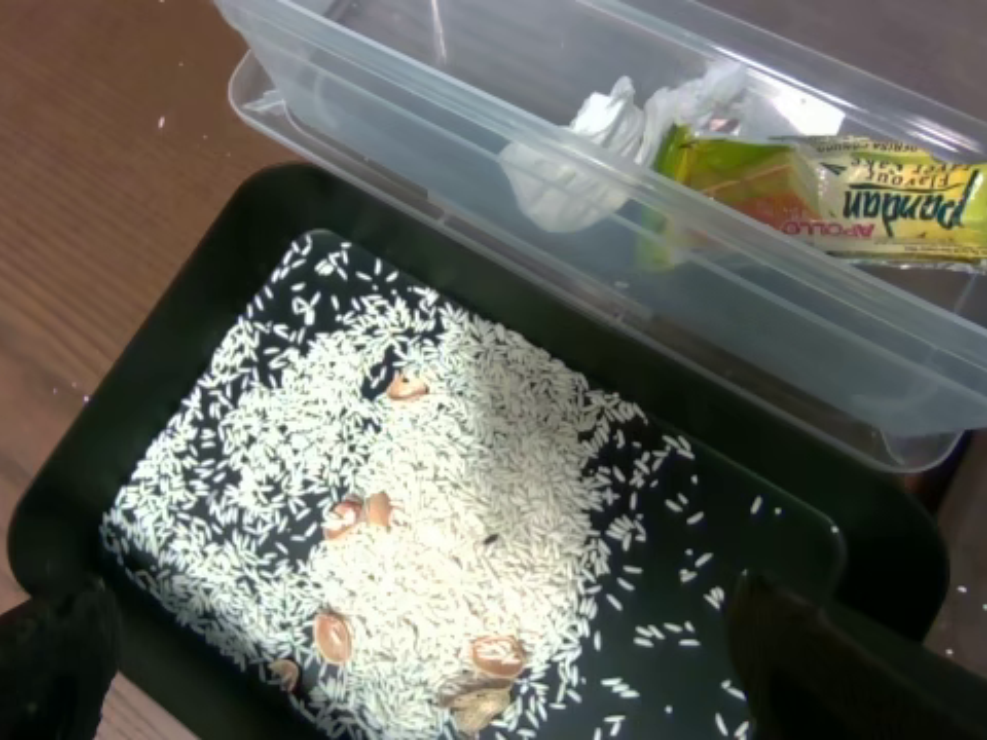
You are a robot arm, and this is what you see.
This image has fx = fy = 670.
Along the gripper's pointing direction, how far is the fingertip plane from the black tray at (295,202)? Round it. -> About 0.20 metres.
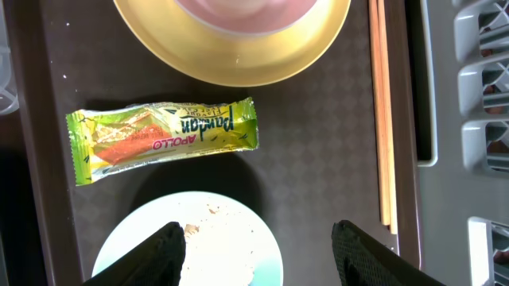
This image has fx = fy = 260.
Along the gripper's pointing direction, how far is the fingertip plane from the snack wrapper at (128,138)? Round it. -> About 0.10 metres.
